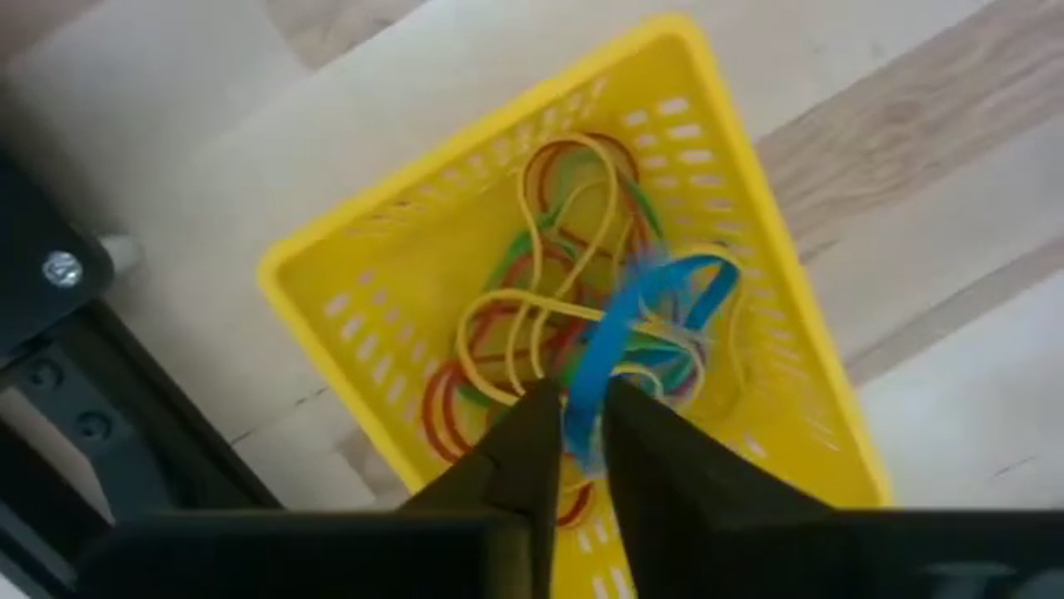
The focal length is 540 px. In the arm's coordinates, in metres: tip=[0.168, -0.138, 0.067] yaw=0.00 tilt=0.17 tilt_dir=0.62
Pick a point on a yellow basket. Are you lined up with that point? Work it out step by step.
Yellow basket: at (316, 282)
Going straight down, the gripper lands at: (542, 319)
Gap right in the image: about -0.060 m
Gap up in the image: about 0.018 m
Image right, in the arm's axes = (cos(yaw), sin(yaw)) = (cos(0.00), sin(0.00)) = (1.000, 0.000)
Image up, in the arm's axes = (-sin(yaw), cos(yaw)) = (0.000, 1.000)
Move = gap right * image right + gap up * image up = -0.060 * (1.000, 0.000) + 0.018 * (0.000, 1.000) = (-0.060, 0.018) m
Target = tip + move = (0.168, -0.138) + (-0.060, 0.018) = (0.108, -0.120) m
Length of the move = sqrt((-0.060)^2 + 0.018^2) = 0.063 m
Lined up (within 0.02 m)? 0.063 >= 0.02, so no
